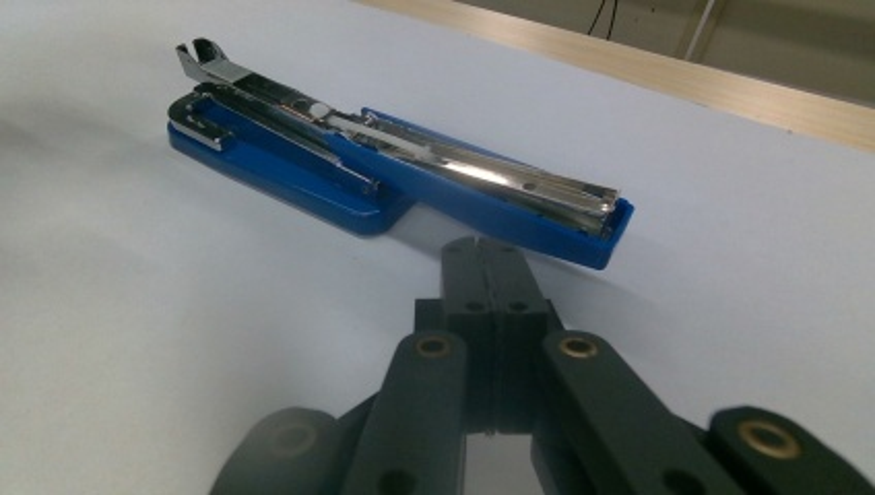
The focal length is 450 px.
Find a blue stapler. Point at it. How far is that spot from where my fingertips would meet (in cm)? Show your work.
Where the fingertips would meet: at (472, 272), depth ≈ 11.2 cm
Blue stapler: at (351, 166), depth ≈ 17.8 cm
Forward = object depth − fingertip depth = 17.8 − 11.2 = 6.6 cm
Right of the fingertips ≈ -4.2 cm
Down from the fingertips ≈ -3.8 cm
Distance = √(forward² + right² + down²) = √(6.6² + (-4.2)² + (-3.8)²) = 8.7 cm
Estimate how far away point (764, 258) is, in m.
0.174
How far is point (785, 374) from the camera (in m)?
0.141
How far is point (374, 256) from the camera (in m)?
0.173
